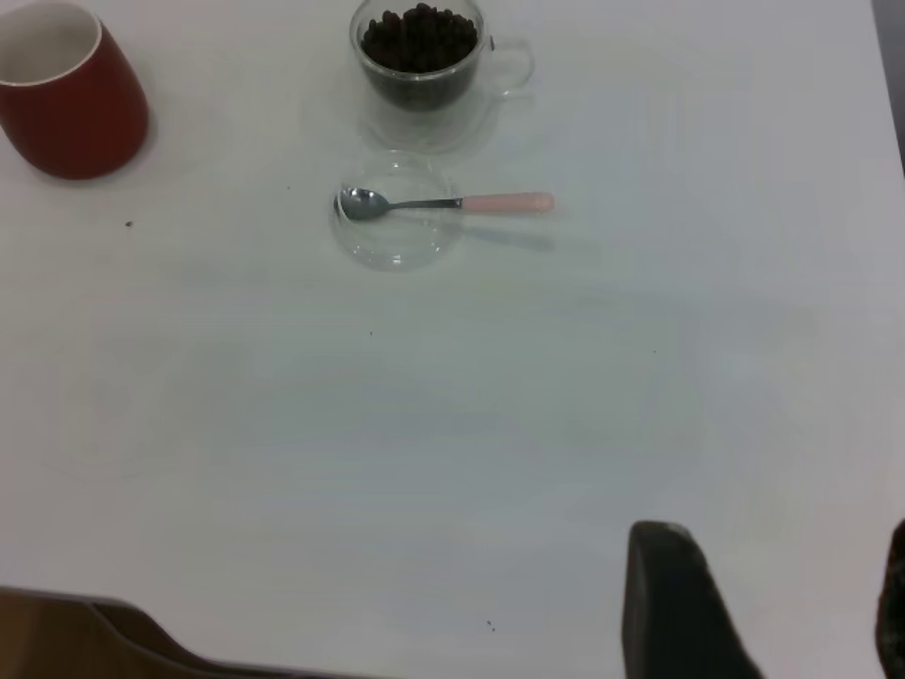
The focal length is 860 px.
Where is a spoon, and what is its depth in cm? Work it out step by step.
Pixel: (362, 204)
Endpoints: (341, 204), (553, 204)
Span in pixels = 553 - 341 = 212 px
Actual span ≈ 14.1 cm
Distance from the camera = focal length × actual span / span in pixels = 860 × 14.1 / 212 = 57.2 cm
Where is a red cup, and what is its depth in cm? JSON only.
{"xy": [74, 105], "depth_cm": 53.4}
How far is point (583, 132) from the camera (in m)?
0.60
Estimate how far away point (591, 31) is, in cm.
64.9
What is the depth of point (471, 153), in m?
0.60
